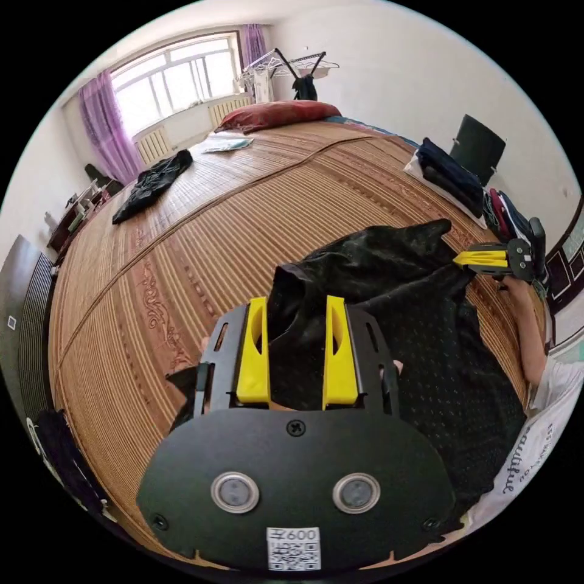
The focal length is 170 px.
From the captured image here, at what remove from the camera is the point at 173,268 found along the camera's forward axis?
1.192 ft

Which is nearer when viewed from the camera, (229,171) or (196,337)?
(196,337)

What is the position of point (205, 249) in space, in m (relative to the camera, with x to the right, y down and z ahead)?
(-0.217, -0.118, 0.380)

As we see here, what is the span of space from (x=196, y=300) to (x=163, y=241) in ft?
0.863

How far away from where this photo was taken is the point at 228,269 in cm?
35.6

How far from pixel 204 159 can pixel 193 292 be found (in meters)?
0.903

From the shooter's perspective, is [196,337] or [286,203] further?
[286,203]

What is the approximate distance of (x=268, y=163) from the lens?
1.822ft

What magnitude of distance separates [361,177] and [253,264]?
47.7 cm

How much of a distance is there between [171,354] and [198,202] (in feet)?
1.572

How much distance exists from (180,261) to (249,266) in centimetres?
19.1

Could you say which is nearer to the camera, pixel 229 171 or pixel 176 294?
pixel 176 294

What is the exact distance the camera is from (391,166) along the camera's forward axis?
0.490 metres

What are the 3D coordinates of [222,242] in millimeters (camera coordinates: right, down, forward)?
(-174, -136, 389)

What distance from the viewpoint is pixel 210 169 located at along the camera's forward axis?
605 mm

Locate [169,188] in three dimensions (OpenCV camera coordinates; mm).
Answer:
(-586, -515, 582)

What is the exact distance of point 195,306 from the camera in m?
0.322

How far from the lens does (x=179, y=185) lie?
1.887 feet

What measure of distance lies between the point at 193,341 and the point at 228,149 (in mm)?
976

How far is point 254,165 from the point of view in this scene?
0.556m

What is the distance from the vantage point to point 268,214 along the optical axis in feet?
1.381
